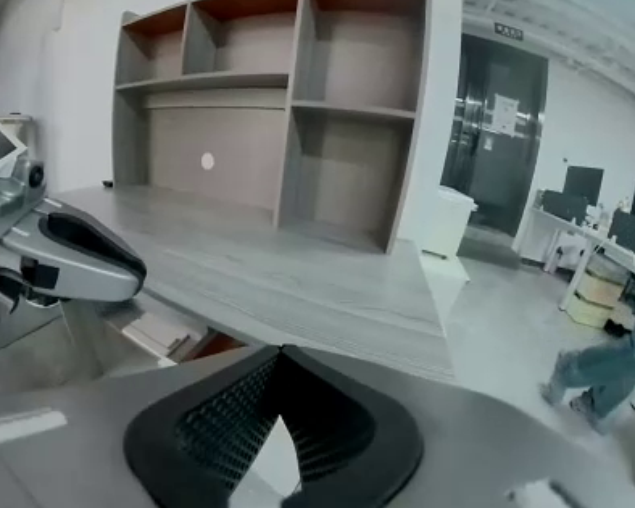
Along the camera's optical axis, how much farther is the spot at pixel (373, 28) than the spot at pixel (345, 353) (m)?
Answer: The spot at pixel (373, 28) is farther from the camera than the spot at pixel (345, 353) by 0.195 m.
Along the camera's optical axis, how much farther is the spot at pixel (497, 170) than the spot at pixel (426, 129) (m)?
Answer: The spot at pixel (497, 170) is farther from the camera than the spot at pixel (426, 129) by 2.247 m.
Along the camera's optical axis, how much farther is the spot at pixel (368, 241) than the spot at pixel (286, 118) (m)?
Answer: The spot at pixel (368, 241) is farther from the camera than the spot at pixel (286, 118) by 0.116 m.
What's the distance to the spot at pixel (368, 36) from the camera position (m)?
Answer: The distance from the camera to the spot at pixel (368, 36) is 0.450 m.
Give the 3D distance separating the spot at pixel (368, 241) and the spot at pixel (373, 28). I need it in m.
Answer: From the spot at pixel (368, 241) to the spot at pixel (373, 28) it is 0.517 m.
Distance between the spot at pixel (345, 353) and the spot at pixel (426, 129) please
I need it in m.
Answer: The distance separating the spot at pixel (345, 353) and the spot at pixel (426, 129) is roughly 0.524 m.
